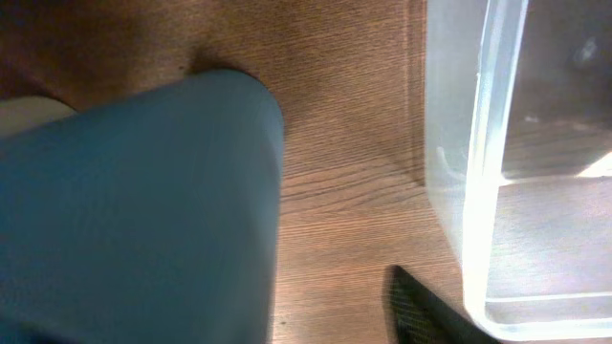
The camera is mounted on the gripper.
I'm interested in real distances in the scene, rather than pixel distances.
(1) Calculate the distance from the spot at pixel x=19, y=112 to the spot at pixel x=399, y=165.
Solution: The spot at pixel x=19, y=112 and the spot at pixel x=399, y=165 are 24.1 cm apart.
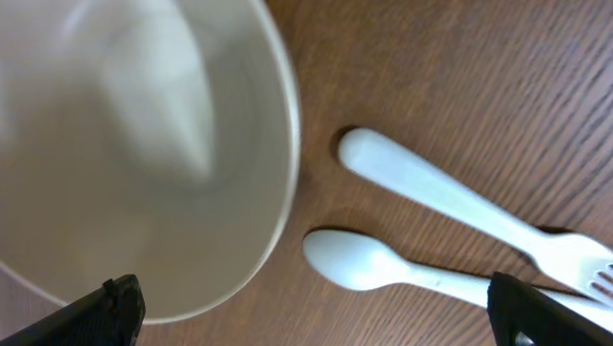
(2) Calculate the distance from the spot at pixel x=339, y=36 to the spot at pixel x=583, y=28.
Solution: The spot at pixel x=339, y=36 and the spot at pixel x=583, y=28 are 9.8 cm apart.
